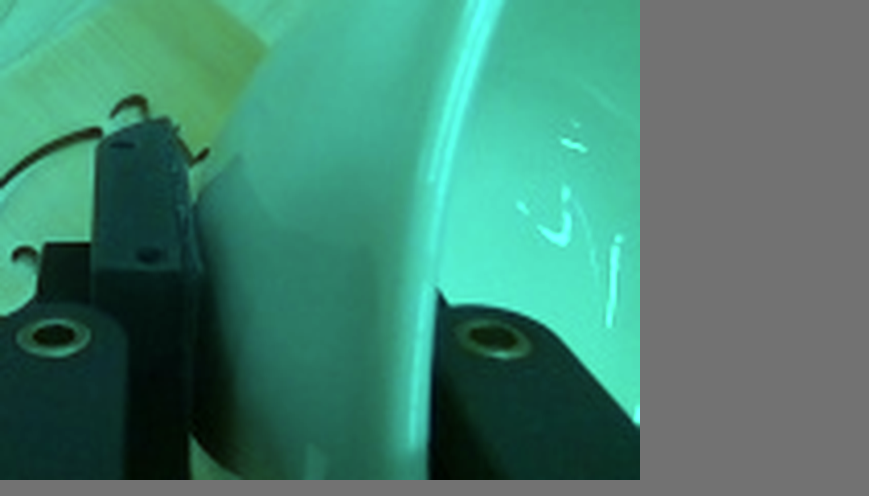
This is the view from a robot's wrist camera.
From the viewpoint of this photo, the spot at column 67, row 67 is 0.19 m away.
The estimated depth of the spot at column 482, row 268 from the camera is 0.18 m.
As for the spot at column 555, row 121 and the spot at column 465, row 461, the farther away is the spot at column 555, row 121.
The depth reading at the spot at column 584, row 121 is 0.19 m.
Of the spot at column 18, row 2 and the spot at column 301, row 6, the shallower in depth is the spot at column 18, row 2.
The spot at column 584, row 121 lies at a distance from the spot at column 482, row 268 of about 0.04 m.
